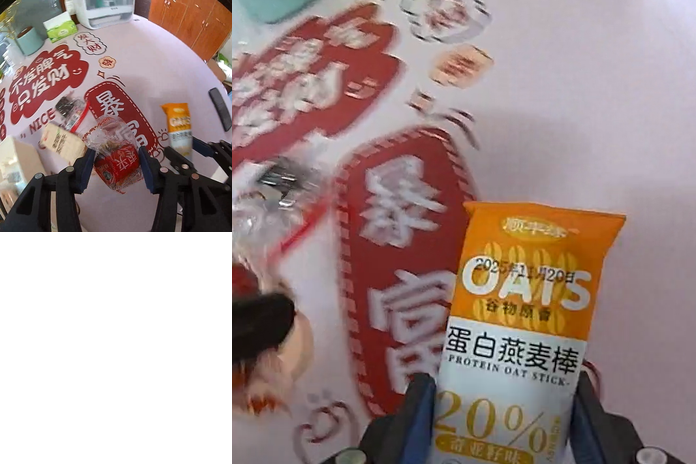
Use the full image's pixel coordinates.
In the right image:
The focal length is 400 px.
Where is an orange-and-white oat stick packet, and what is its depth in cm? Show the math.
Location: (516, 351)
Endpoints: (440, 364), (574, 392)
Span in the image = sqrt((574 - 440)^2 + (392 - 364)^2) = 137 px
Actual span: about 3.9 cm
Depth = focal length * actual span / span in the image = 400 * 3.9 / 137 = 11.4 cm
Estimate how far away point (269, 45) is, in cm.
41.8
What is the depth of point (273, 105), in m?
0.338
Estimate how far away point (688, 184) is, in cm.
22.0
